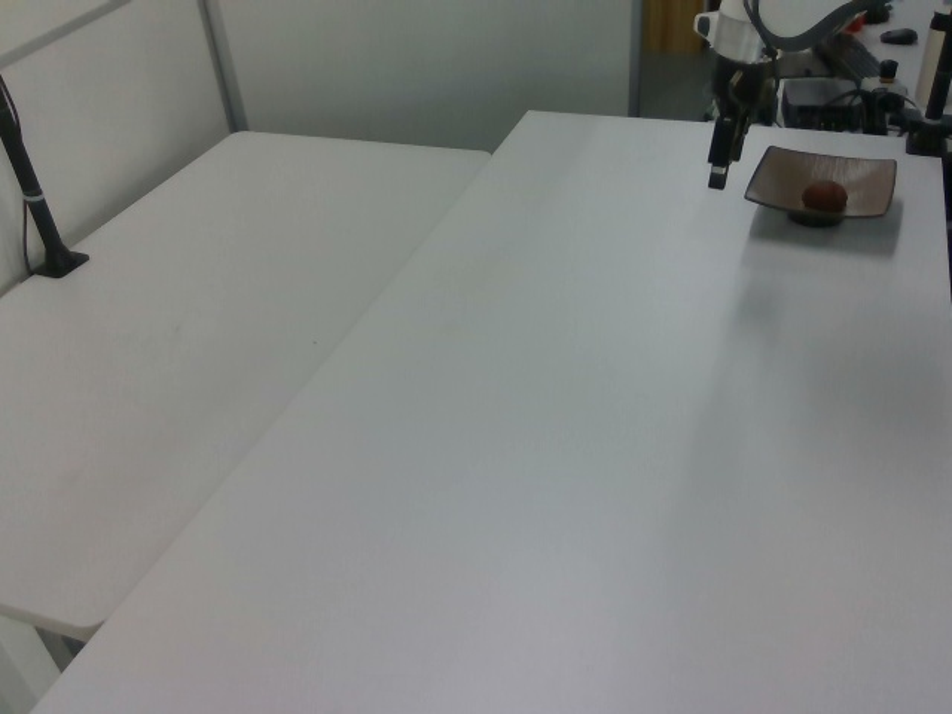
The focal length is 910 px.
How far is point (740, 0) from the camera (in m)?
1.087
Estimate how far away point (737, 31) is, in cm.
110.4
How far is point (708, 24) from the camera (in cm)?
116.3
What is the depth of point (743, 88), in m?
1.146
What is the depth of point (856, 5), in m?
0.935
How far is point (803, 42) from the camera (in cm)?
98.3
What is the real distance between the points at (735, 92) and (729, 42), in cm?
6.5
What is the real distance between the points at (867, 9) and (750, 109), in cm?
27.4
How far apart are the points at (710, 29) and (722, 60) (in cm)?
4.3
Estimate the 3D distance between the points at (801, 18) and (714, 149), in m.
0.230
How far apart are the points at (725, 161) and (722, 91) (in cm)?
8.8
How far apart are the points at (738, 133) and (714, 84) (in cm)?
7.2
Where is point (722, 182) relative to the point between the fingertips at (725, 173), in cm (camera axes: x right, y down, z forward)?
-1.8, 2.2, -5.1
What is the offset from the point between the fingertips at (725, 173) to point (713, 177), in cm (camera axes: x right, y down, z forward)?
-2.9, 1.6, -4.9
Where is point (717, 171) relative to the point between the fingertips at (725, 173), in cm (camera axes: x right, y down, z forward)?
-2.5, 0.9, -5.5
